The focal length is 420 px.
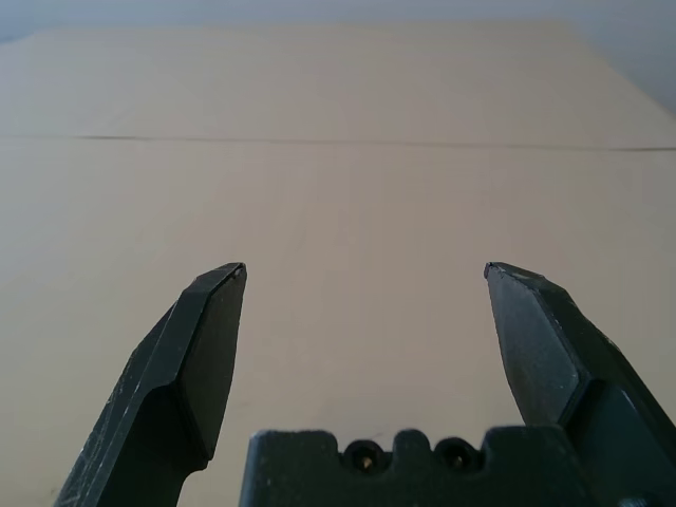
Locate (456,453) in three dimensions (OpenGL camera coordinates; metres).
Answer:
(0.019, -0.030, -0.061)

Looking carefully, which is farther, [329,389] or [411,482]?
[329,389]

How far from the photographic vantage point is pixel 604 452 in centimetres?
7.4

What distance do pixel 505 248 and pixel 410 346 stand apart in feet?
0.345

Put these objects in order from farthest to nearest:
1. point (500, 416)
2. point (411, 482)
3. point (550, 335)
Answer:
point (500, 416) → point (550, 335) → point (411, 482)

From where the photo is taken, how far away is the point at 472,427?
18.2 centimetres

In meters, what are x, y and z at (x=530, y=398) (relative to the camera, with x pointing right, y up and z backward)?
(0.045, -0.033, -0.093)

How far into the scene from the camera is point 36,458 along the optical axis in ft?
0.621

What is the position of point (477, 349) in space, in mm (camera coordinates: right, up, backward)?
(76, -49, -214)

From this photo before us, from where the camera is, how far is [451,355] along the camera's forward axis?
0.213 meters

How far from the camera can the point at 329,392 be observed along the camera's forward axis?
20.3 cm

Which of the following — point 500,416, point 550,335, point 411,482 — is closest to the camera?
point 411,482

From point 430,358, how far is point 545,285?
0.124 m

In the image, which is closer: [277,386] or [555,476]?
[555,476]

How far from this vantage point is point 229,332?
110mm

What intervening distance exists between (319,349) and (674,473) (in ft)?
0.570

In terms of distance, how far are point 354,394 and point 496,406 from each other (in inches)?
2.59

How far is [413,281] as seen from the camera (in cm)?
25.7

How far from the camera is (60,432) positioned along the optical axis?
0.198 metres

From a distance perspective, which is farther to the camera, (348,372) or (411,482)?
(348,372)

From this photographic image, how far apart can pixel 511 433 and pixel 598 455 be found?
0.029 metres

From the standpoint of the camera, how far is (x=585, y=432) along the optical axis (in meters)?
0.079
